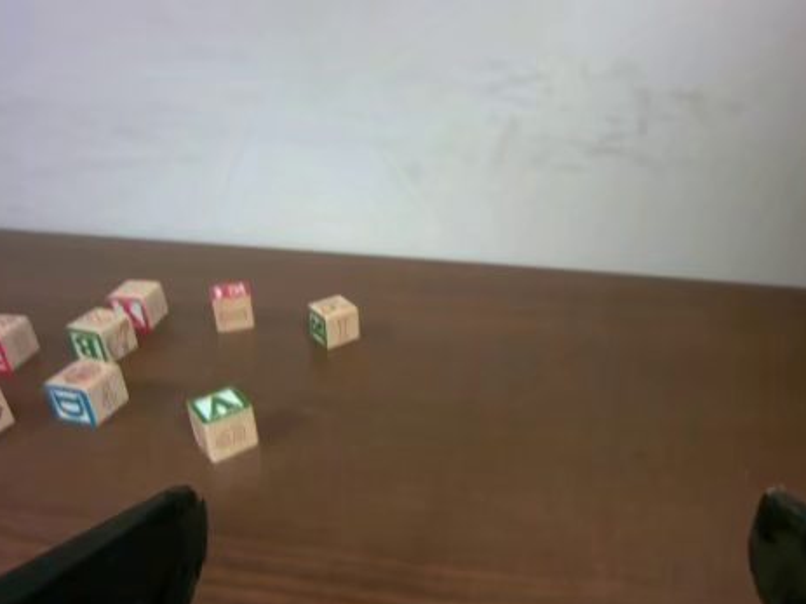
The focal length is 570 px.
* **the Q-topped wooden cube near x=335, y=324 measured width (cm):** 4.0
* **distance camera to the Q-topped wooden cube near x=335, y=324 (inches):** 18.0
